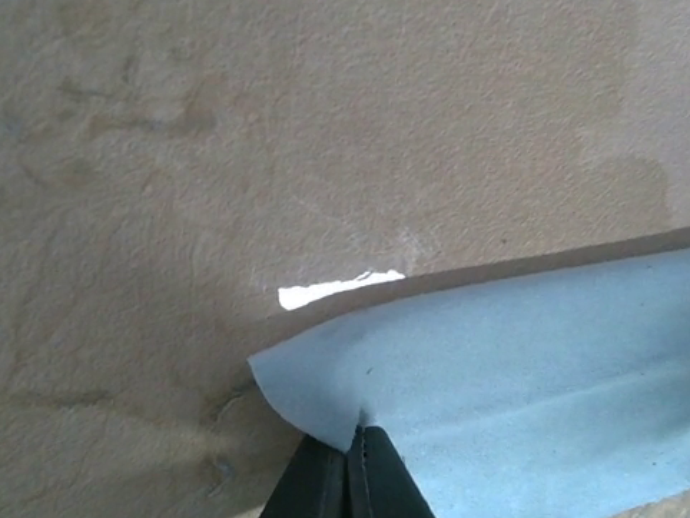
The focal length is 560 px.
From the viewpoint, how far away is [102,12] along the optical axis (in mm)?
63

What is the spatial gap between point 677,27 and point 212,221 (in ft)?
0.281

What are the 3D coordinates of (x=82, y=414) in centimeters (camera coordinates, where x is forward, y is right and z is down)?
(7.8, -3.7, 2.2)

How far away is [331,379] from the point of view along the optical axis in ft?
0.288

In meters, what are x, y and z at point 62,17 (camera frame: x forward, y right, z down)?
(0.062, -0.032, -0.027)

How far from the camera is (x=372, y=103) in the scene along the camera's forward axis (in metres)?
0.079

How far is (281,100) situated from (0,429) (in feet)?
0.190

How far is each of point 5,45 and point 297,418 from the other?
63 mm

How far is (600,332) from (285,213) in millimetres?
69

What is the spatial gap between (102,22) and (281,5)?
2.2cm

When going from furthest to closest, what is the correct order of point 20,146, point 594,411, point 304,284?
1. point 594,411
2. point 304,284
3. point 20,146

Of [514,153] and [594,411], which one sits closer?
[514,153]

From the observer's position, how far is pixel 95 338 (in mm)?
75

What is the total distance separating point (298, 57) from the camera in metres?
0.073

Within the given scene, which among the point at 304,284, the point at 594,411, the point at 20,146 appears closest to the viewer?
the point at 20,146

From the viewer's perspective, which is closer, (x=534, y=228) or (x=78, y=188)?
(x=78, y=188)

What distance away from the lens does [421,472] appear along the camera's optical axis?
4.10 inches

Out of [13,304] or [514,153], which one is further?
[514,153]

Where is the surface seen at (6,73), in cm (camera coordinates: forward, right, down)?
(6.1, -3.8, -2.1)

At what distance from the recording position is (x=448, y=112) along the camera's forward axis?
84mm

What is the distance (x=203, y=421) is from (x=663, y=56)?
99mm

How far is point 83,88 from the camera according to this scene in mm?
65

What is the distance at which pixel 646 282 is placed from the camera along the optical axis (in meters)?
0.110
